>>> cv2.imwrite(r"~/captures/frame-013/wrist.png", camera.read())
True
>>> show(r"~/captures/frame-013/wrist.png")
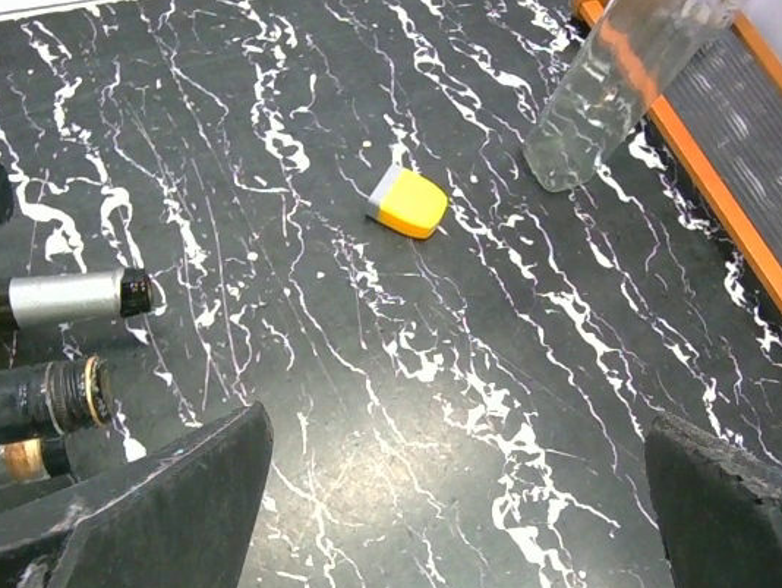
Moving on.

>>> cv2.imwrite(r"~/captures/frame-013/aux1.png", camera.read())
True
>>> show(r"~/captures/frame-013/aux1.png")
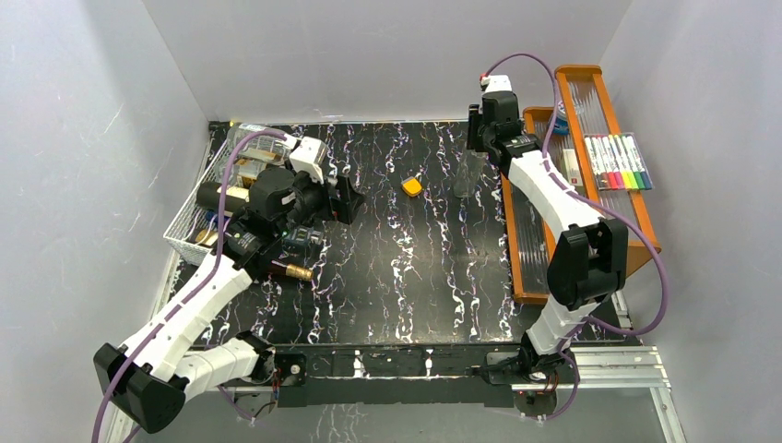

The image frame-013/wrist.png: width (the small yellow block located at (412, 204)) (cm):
5
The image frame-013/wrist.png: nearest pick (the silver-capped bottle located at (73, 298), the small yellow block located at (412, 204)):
silver-capped bottle
